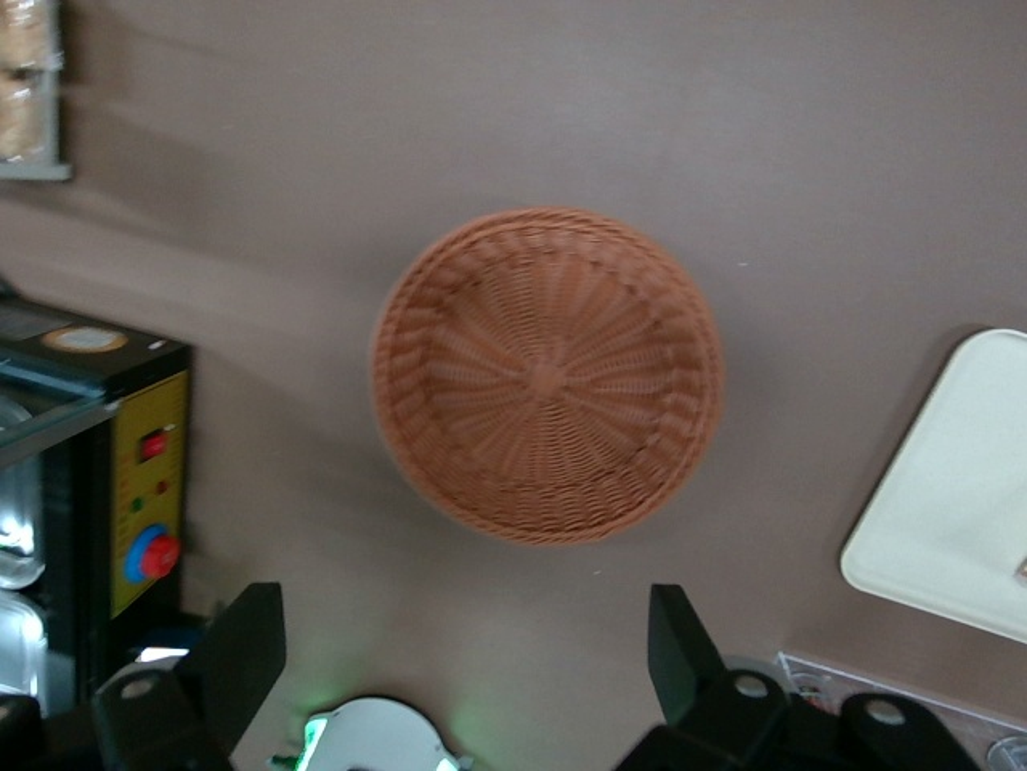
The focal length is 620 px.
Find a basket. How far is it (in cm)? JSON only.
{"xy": [551, 362], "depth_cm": 55.6}
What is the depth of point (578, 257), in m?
0.521
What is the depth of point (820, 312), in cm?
52.3
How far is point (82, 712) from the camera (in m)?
0.103
